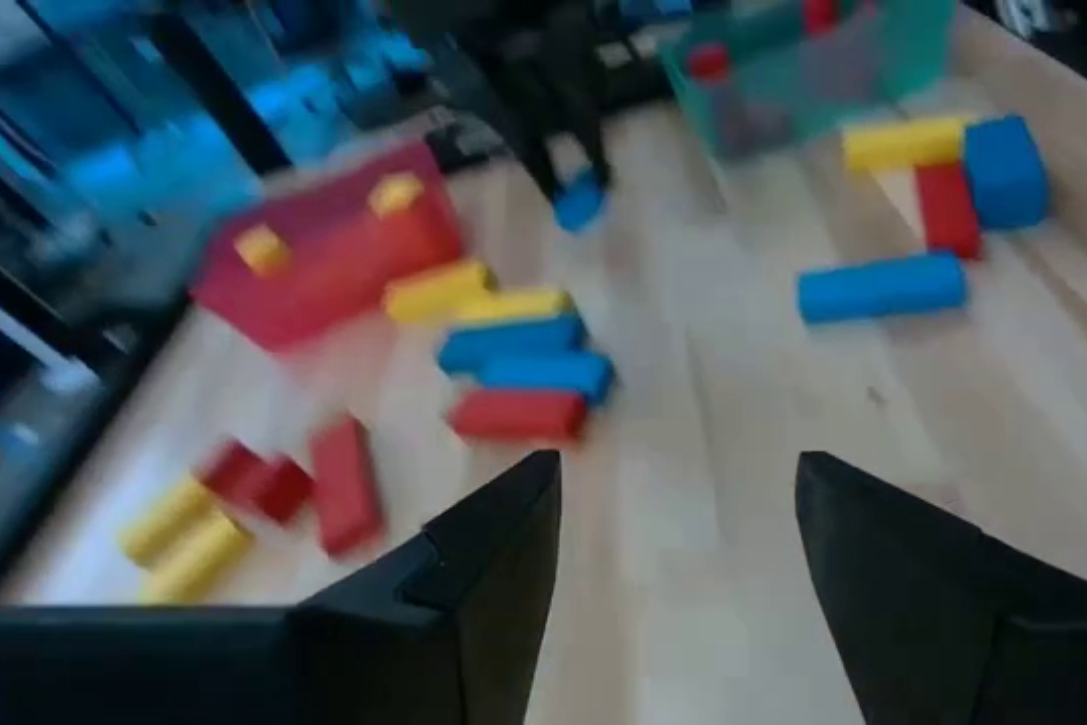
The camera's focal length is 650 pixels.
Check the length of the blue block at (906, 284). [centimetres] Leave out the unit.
7.5

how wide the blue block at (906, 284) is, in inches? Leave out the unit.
1.0

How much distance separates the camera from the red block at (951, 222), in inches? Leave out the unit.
12.8

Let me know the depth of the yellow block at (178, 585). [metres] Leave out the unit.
0.331

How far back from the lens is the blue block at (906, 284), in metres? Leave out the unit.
0.305

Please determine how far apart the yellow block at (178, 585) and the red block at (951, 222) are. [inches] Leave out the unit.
17.1

